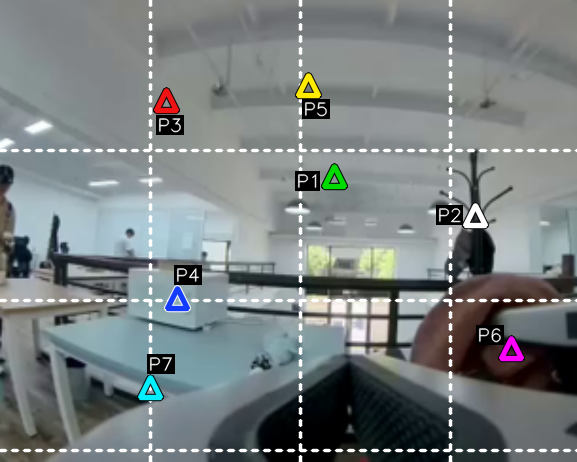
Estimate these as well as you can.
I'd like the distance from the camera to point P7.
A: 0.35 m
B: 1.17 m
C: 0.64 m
C
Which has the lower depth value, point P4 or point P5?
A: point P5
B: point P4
B
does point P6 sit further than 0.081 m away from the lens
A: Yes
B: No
A
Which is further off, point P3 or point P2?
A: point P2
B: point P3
B
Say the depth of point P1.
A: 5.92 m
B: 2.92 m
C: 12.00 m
A
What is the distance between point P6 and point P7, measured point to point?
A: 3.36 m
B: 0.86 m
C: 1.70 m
B
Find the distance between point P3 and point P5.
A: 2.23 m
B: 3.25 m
A
